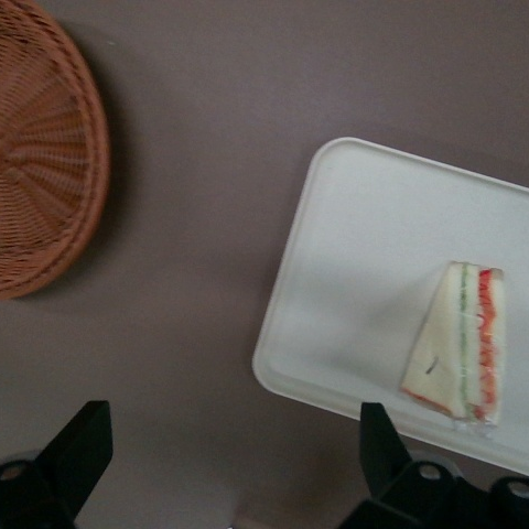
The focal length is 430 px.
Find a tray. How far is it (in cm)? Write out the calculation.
Position in the image: (378, 265)
Edges: (428, 443), (504, 182)
Size in the image = √((504 - 428)² + (443 - 182)²) = 272 px
True size ≈ 27.0 cm
Distance from the camera = focal length · true size / size in the image = 430 · 27.0 / 272 = 42.7 cm
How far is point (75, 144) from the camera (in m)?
0.415
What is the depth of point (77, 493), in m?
0.123
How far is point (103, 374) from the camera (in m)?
0.480
